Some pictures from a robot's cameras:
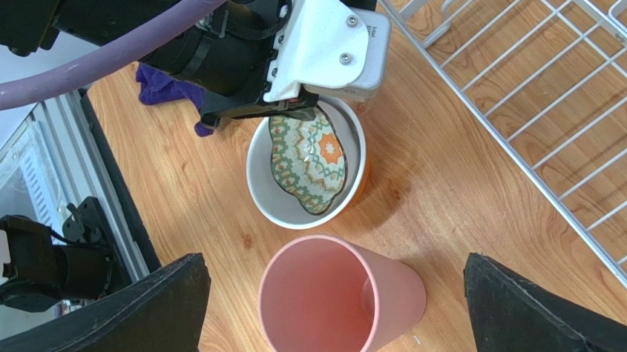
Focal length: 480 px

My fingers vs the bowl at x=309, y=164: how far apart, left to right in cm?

Roughly 2.6 cm to the left for the bowl at x=309, y=164.

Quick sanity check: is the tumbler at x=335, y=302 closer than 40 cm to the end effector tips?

Yes

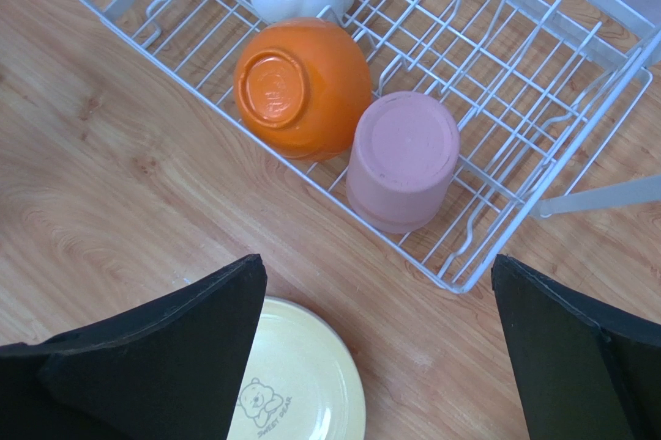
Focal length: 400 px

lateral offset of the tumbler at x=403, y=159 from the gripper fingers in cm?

From here, 1.4 cm to the right.

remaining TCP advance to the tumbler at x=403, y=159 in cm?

8.6 cm ahead.

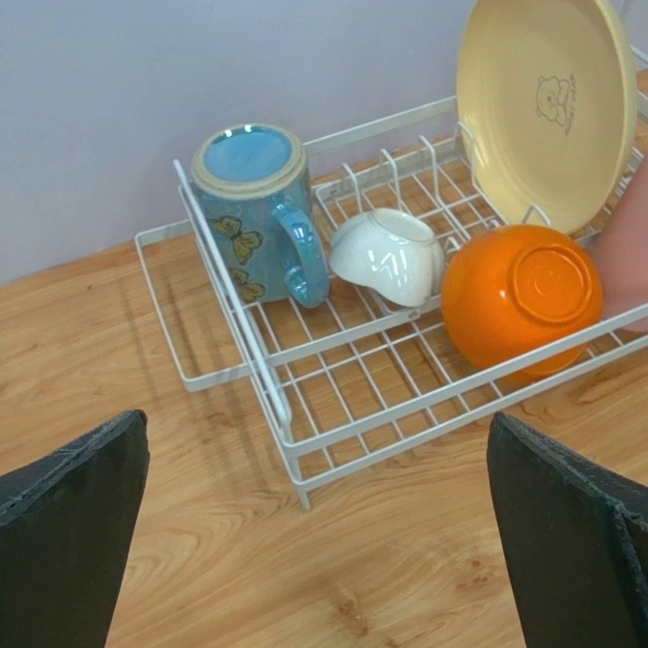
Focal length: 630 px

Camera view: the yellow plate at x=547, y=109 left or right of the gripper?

Right!

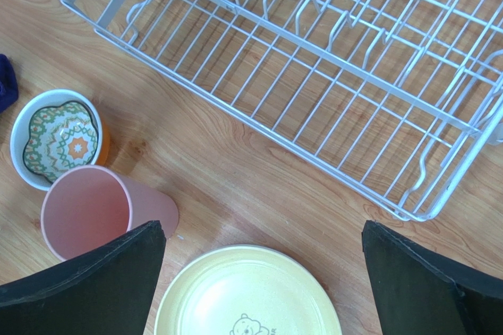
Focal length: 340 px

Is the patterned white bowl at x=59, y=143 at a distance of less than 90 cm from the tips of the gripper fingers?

Yes

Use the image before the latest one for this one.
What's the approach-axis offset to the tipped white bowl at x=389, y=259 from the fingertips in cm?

I'd say 26.6 cm.

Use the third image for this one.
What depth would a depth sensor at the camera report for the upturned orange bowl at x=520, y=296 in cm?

It's about 40.9 cm away.

